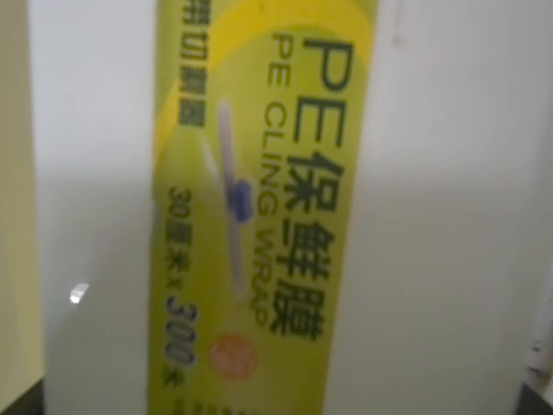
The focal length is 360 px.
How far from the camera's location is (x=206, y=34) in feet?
0.165

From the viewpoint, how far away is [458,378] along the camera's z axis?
0.062 meters

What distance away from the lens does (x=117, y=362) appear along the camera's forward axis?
66 mm

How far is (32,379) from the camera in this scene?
0.192 m

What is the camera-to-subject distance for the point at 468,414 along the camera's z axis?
0.064 metres
